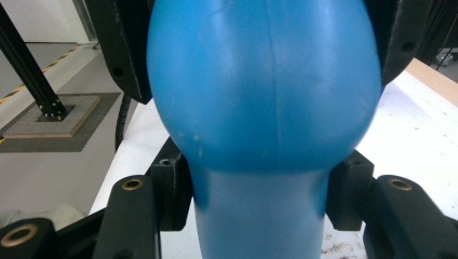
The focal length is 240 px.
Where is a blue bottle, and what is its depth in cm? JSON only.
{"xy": [265, 67], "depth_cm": 4.8}
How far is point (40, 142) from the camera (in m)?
1.362
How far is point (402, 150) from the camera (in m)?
0.291
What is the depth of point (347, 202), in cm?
7.5
